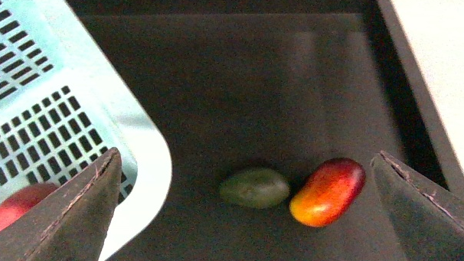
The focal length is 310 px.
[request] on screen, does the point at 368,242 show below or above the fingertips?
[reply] Below
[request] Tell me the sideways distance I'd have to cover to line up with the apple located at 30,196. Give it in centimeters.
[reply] Left: 19.0 cm
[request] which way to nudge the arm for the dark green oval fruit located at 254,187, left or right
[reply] Right
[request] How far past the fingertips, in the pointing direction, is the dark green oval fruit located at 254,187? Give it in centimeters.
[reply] 22.3 cm
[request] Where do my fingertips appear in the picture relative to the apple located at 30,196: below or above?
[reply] Above
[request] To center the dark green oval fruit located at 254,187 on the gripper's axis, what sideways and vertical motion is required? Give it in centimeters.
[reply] Right: 3.7 cm, then down: 25.5 cm
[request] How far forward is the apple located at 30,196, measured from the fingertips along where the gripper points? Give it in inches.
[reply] 4.8 in
